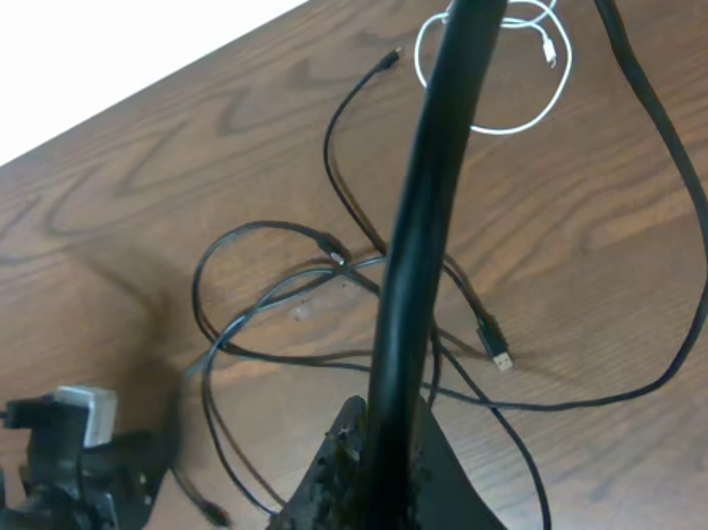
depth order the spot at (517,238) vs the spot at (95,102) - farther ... The spot at (95,102)
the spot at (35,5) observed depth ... 17.7 inches
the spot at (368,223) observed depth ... 18.9 inches
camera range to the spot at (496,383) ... 16.7 inches
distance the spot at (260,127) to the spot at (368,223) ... 6.3 inches
